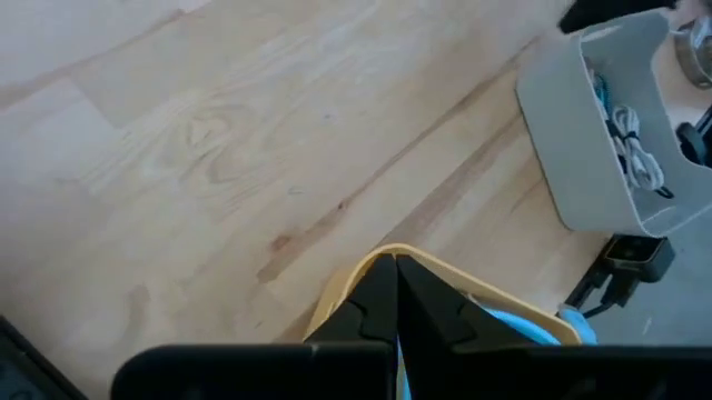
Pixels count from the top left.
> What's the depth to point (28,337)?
8.7 inches.
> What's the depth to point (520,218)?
14.3 inches.
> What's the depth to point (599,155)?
12.6 inches.
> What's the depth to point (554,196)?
14.8 inches.
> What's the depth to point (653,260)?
13.7 inches.
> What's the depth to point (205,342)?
10.0 inches.
